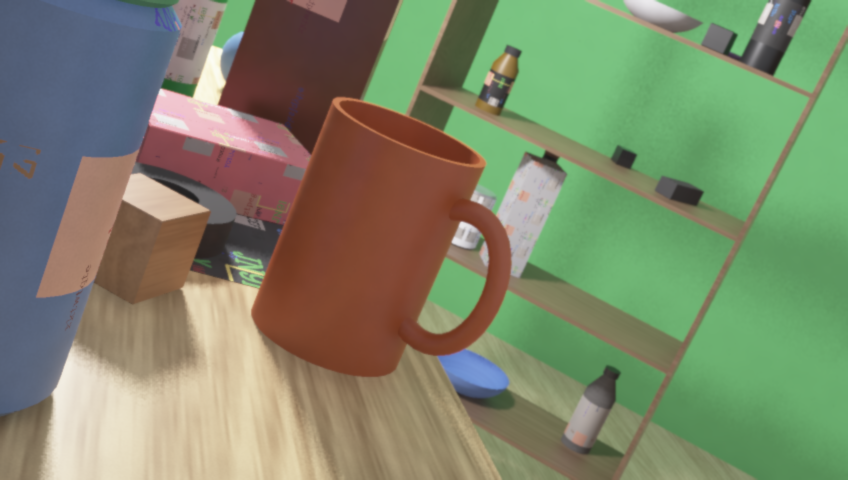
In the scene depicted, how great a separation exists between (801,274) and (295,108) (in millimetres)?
2426

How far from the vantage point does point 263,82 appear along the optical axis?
27.12 inches

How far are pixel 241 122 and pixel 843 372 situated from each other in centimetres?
255.1

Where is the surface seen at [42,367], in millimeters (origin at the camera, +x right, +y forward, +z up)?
(-118, 328, -39)

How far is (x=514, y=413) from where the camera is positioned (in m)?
2.007

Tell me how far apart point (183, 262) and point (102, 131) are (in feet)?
0.563

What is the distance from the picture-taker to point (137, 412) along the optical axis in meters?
0.366

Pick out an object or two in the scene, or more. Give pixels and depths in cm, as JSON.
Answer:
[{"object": "mug", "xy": [376, 244], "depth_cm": 44.4}, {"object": "box", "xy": [227, 154], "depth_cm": 58.6}]

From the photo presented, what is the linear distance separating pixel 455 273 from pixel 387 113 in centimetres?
272.0

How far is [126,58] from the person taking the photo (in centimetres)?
29.4

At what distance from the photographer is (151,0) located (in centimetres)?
29.6

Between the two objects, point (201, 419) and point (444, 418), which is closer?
point (201, 419)

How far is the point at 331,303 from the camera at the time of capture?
452mm

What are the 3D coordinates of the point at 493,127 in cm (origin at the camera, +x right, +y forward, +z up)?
(20.3, 311.3, 32.9)

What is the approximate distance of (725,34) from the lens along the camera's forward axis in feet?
5.677

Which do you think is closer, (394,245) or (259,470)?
(259,470)

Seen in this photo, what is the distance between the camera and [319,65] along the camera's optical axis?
68.4cm

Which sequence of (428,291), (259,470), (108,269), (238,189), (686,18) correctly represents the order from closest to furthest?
(259,470), (108,269), (428,291), (238,189), (686,18)
